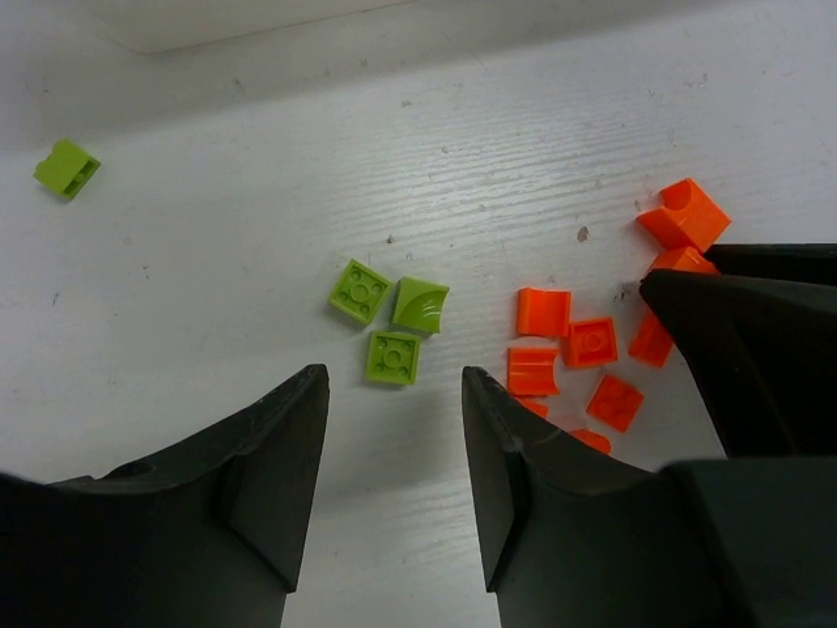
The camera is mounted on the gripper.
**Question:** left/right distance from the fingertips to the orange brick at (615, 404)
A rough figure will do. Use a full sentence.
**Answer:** Measured sideways from the fingers, the position of the orange brick at (615, 404) is 8 centimeters to the right.

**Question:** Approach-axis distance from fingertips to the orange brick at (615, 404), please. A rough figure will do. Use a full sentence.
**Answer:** The forward distance from the fingertips along the approach axis to the orange brick at (615, 404) is 1 centimeter.

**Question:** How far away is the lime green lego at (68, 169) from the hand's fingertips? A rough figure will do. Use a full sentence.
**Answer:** The distance from the fingertips to the lime green lego at (68, 169) is 12 centimeters.

